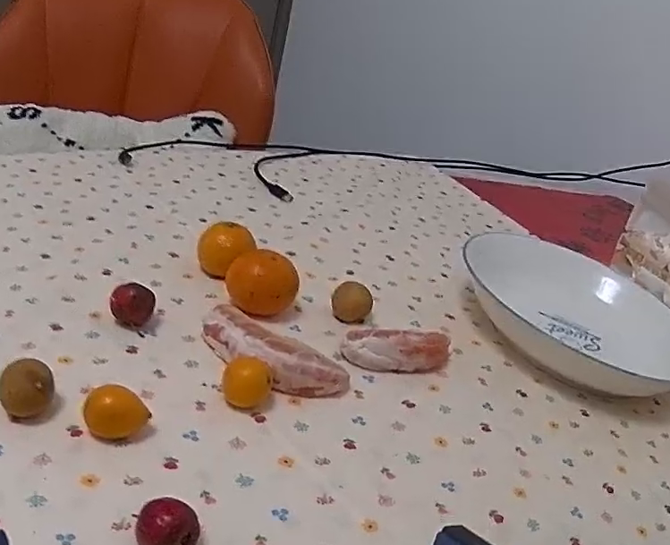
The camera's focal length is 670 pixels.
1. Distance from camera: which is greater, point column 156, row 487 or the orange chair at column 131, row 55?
The farther one is the orange chair at column 131, row 55.
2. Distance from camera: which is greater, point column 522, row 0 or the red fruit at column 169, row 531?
The farther one is point column 522, row 0.
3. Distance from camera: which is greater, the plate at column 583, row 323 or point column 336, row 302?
The farther one is the plate at column 583, row 323.
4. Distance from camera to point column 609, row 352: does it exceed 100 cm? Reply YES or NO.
NO
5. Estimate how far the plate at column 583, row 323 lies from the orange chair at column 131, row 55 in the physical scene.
~83.3 cm
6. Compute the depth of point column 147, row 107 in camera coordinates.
About 104.5 cm from the camera.
